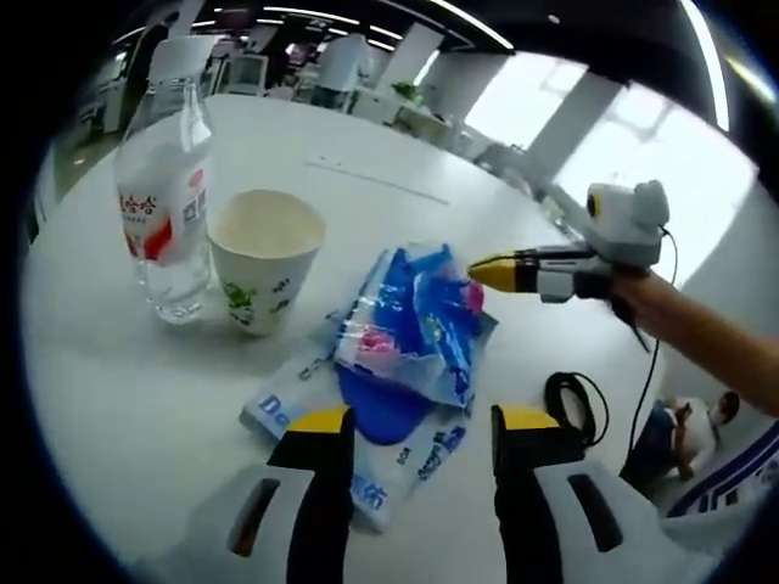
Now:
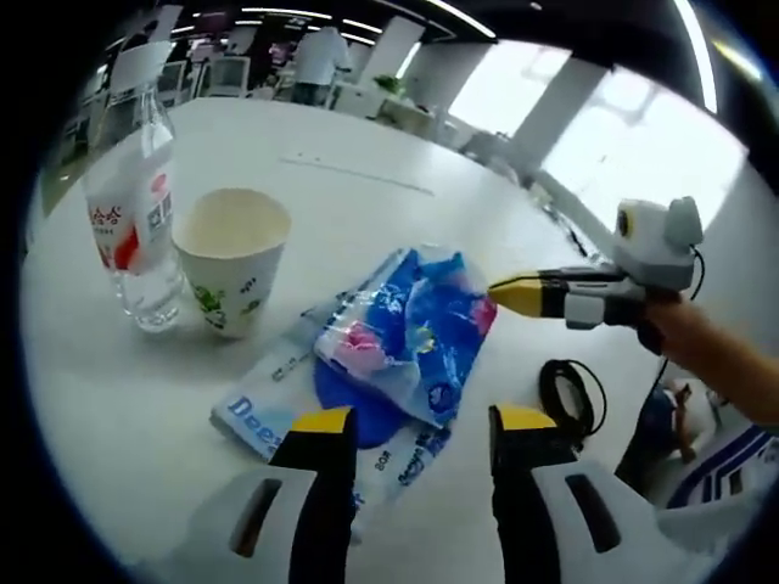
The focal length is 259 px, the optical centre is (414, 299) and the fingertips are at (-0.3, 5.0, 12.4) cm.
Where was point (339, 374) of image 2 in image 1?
[361, 376]
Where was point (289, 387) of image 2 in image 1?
[315, 387]
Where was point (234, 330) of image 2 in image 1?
[260, 327]
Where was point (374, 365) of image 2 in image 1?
[393, 364]
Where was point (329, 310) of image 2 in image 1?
[343, 315]
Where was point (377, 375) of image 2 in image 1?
[401, 373]
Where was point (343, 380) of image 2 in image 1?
[366, 381]
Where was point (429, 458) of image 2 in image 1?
[445, 454]
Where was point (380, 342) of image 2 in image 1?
[393, 341]
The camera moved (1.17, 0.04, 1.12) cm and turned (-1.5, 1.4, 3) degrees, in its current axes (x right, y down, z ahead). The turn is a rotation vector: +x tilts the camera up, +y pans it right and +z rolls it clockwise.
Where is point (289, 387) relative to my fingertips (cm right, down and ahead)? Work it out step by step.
In image 1: (315, 387)
Lens distortion: too large to triangulate
Depth by eye ≈ 13.5 cm
Right of the camera ≈ -7.5 cm
Down from the camera ≈ 5.2 cm
Offset = (right, down, depth) − fingertips = (-7.5, 5.2, 13.5) − (-0.3, 5.0, 12.4) = (-7.2, 0.2, 1.1) cm
If I closed now, would that point be between the fingertips? no
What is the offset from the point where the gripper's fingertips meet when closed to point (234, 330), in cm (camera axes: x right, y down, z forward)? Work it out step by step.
In image 1: (260, 327)
Lens distortion: too large to triangulate
Depth by eye ≈ 13.4 cm
Right of the camera ≈ -11.4 cm
Down from the camera ≈ 1.9 cm
Offset = (right, down, depth) − fingertips = (-11.4, 1.9, 13.4) − (-0.3, 5.0, 12.4) = (-11.1, -3.1, 1.0) cm
If I closed now, would that point be between the fingertips? no
